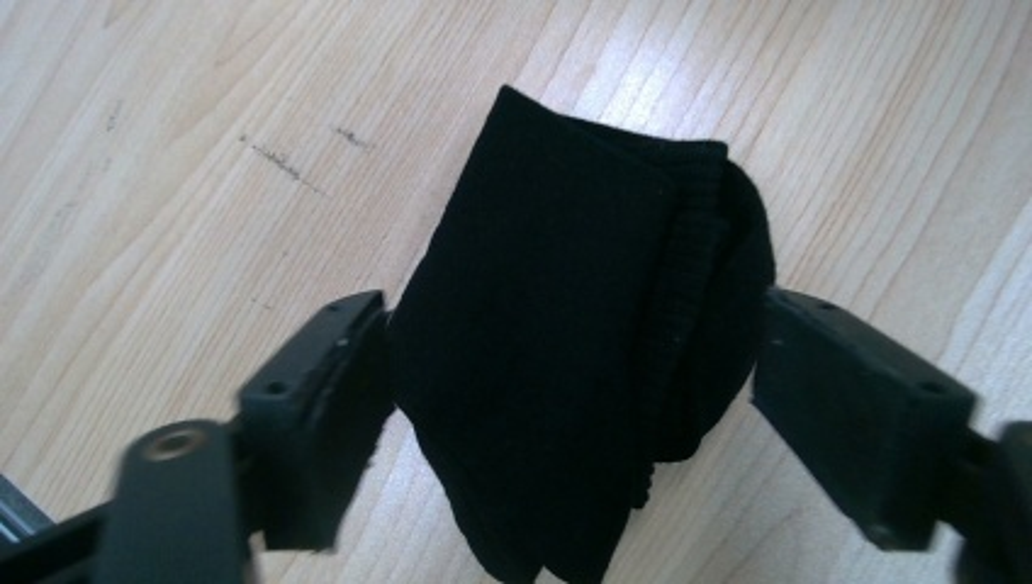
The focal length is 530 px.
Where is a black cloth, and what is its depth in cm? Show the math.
Position in the image: (575, 334)
Opposite edges: (474, 547), (668, 141)
Size in pixels = sqrt((668 - 474)^2 + (547 - 141)^2) = 450 px
Physical size: about 12.7 cm
Distance = focal length * physical size / size in pixels = 530 * 12.7 / 450 = 15.0 cm
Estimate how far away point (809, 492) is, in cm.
14.0
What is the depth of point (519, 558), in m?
0.142
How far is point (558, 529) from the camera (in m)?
0.139
